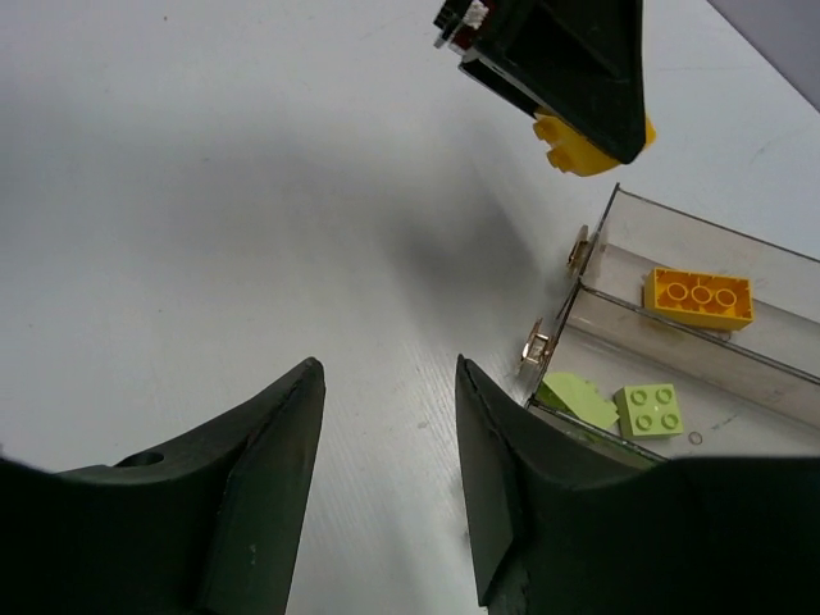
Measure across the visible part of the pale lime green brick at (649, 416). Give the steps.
Actual span ≈ 3.2 cm
Edges: (647, 386), (651, 437)
Span in pixels = √((651 - 647)² + (437 - 386)²) = 51 px
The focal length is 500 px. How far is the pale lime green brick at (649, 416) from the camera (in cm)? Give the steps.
Depth = focal length × actual span / span in pixels = 500 × 3.2 / 51 = 31.4 cm
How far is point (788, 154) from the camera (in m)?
0.406
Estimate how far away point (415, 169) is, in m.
0.423
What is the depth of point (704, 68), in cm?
44.6
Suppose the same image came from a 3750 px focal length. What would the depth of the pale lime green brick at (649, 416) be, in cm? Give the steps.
Depth = focal length × actual span / span in pixels = 3750 × 3.2 / 51 = 235.3 cm
